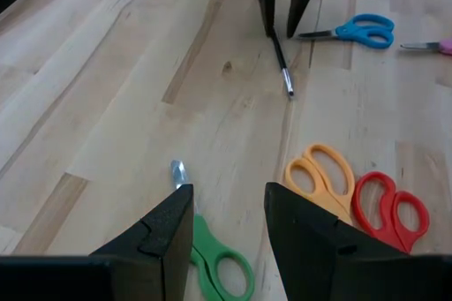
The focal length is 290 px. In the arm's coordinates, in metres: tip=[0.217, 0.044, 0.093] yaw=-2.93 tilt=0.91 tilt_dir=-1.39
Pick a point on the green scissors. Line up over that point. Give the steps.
Green scissors: at (214, 261)
Where the gripper would land: (213, 253)
Error right in the picture: about 0.001 m
Error up in the picture: about -0.005 m
Picture right, in the arm's axes = (cos(yaw), sin(yaw)) = (cos(-2.93), sin(-2.93)) = (-0.978, -0.210)
Picture up, in the arm's axes = (-sin(yaw), cos(yaw)) = (0.210, -0.978)
Move = error right * picture right + error up * picture up = 0.001 * (-0.978, -0.210) + (-0.005) * (0.210, -0.978) = (-0.002, 0.005) m
New position = tip + move = (0.217, 0.044) + (-0.002, 0.005) = (0.215, 0.049) m
Distance to move = sqrt((-0.002)^2 + 0.005^2) = 0.005 m
Lined up before moving (within 0.02 m)? 0.005 < 0.02, so yes
